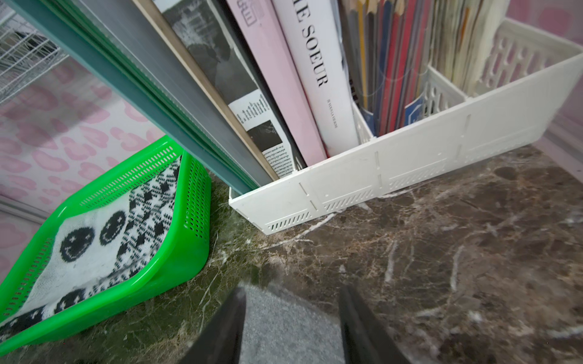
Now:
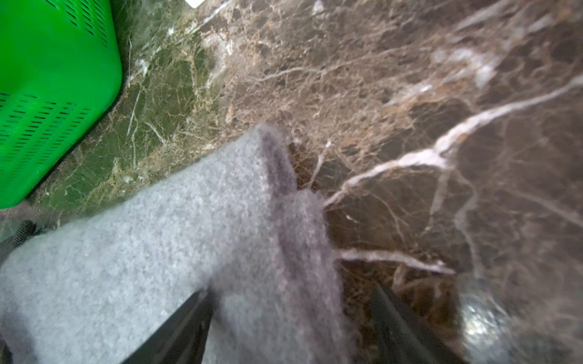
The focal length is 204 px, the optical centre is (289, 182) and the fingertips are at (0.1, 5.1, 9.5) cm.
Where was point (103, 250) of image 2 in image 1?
out of view
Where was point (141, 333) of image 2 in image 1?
out of view
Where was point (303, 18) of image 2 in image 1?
[333, 272]
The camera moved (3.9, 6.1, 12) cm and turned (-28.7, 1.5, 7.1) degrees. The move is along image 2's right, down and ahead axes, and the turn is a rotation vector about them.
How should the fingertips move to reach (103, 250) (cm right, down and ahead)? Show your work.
Same point in image 1: out of view, so can't triangulate
Estimated depth ≈ 12.4 cm
Right of the camera ≈ -11.4 cm
Down from the camera ≈ 3.8 cm
From the fingertips = (right, down, depth) − fingertips = (-11.4, 3.8, 12.4) − (0.1, 5.1, 9.5) = (-11.5, -1.3, 2.9) cm
Is that point where the fingertips would close? no
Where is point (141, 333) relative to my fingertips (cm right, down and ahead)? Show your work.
Same point in image 1: out of view, so can't triangulate
Estimated depth ≈ 10.7 cm
Right of the camera ≈ -7.8 cm
Down from the camera ≈ 7.4 cm
From the fingertips = (right, down, depth) − fingertips = (-7.8, 7.4, 10.7) − (0.1, 5.1, 9.5) = (-7.9, 2.3, 1.2) cm
Is that point where the fingertips would close? no
